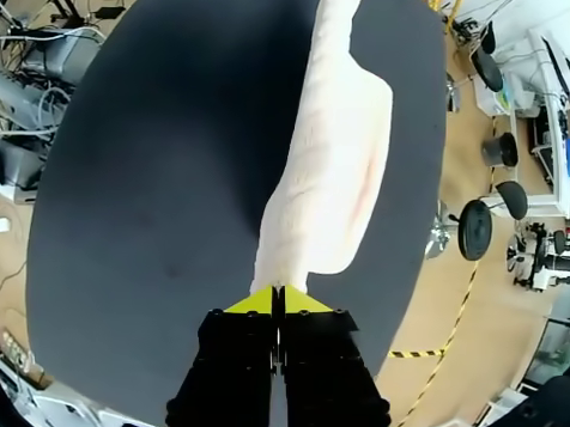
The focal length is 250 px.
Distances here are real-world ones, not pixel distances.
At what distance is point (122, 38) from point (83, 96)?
0.410 ft

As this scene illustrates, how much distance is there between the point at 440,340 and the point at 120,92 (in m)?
2.087

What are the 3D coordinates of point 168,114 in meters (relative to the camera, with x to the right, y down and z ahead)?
(-0.172, -0.145, 0.323)

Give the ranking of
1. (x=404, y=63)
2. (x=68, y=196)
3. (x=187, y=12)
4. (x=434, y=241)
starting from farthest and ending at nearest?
(x=434, y=241)
(x=404, y=63)
(x=187, y=12)
(x=68, y=196)

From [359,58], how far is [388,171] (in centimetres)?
22.2

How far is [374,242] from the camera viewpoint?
0.398 metres

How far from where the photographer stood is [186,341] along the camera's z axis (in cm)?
33.0

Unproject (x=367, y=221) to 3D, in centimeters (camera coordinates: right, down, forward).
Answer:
(13.0, 1.4, 38.5)

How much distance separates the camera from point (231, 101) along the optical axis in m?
0.343

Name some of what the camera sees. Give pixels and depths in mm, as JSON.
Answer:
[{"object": "towel", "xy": [328, 157], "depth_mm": 133}]

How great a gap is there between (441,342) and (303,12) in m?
2.022

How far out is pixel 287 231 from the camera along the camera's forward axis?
124mm

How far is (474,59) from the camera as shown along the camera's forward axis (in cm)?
93.8

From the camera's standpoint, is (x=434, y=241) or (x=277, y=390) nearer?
(x=277, y=390)

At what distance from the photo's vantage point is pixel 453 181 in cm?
139.5

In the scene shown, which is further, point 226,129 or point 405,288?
point 405,288

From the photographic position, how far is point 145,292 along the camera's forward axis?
1.040 feet

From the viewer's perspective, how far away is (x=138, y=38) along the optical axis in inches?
11.92
